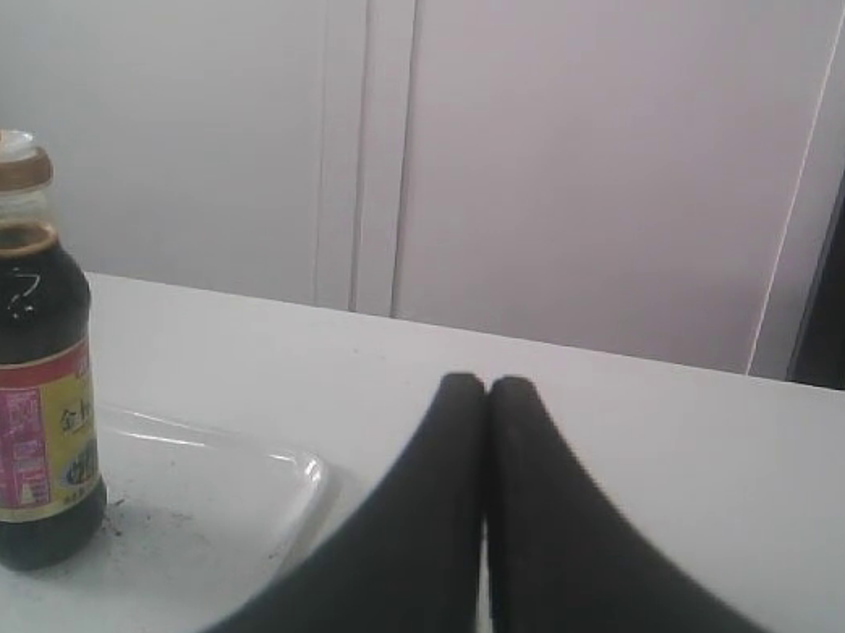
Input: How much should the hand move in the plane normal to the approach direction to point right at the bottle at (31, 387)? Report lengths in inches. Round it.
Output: left: 9 in / down: 6 in
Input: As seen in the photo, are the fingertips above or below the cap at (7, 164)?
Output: below
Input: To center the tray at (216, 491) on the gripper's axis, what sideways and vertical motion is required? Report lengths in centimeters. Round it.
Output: left: 17 cm / down: 26 cm
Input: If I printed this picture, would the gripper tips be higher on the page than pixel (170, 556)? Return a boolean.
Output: true
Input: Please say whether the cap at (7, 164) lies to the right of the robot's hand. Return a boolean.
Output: false
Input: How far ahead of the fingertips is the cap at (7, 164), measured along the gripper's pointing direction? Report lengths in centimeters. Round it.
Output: about 26 cm
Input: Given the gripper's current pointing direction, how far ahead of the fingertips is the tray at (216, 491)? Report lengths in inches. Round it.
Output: about 13 in
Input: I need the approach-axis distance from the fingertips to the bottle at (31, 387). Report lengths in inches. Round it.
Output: about 10 in
